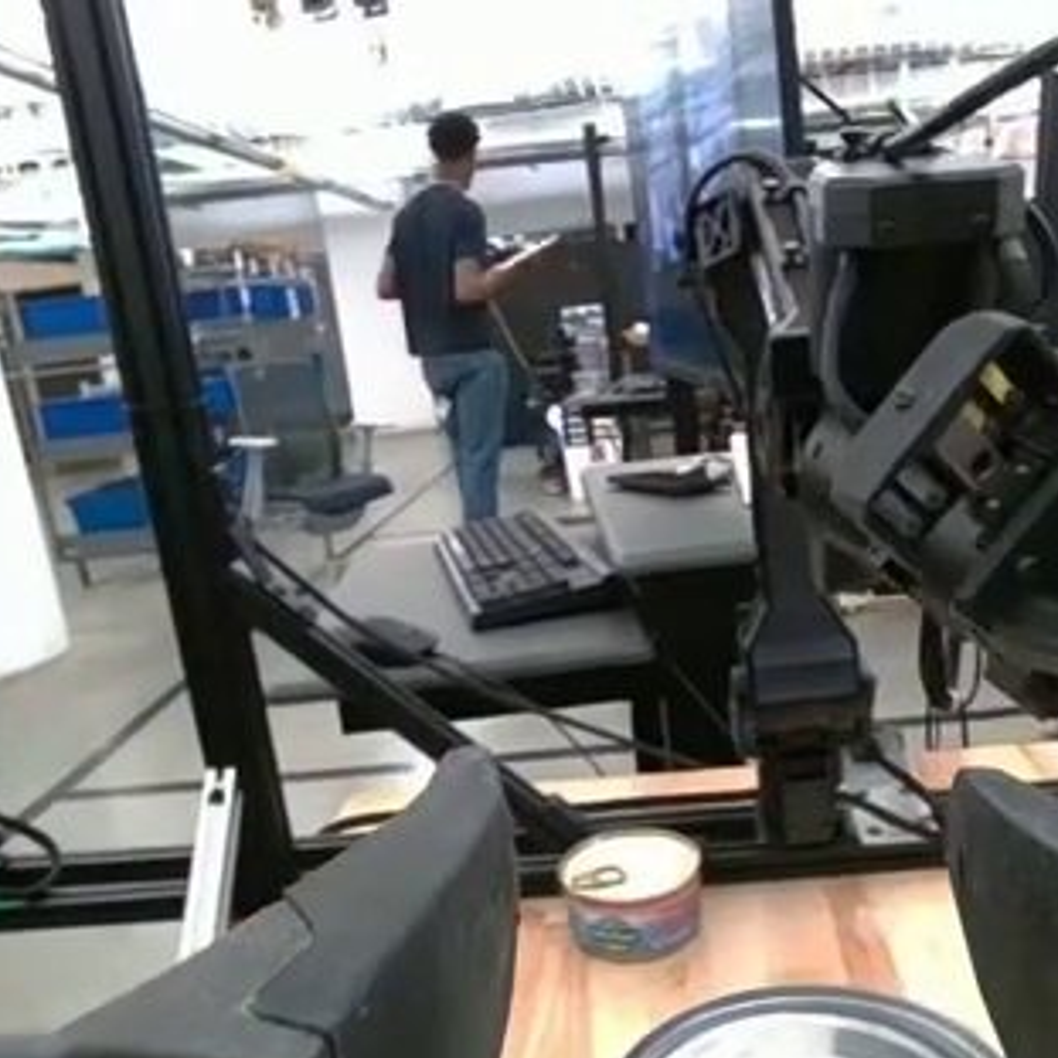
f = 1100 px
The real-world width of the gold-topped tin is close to 3.2 in.
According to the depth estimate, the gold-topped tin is 25.3 in from the camera.
